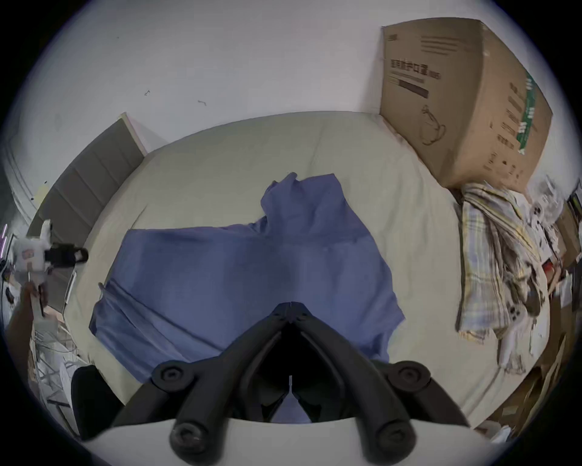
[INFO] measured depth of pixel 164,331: 217 mm
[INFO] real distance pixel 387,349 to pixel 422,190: 367 mm
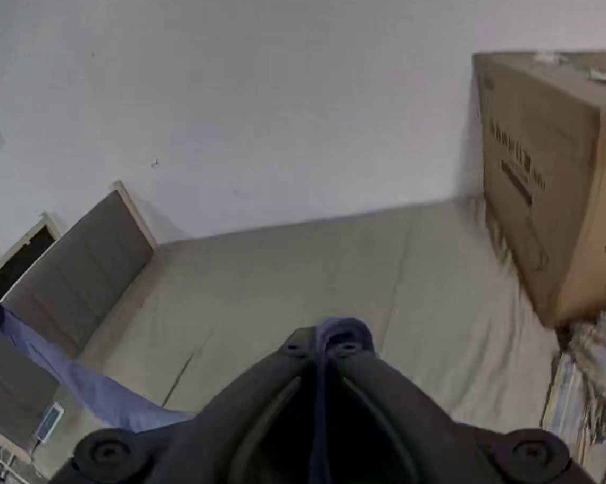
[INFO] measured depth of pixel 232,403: 70 mm
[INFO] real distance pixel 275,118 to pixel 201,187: 457 mm
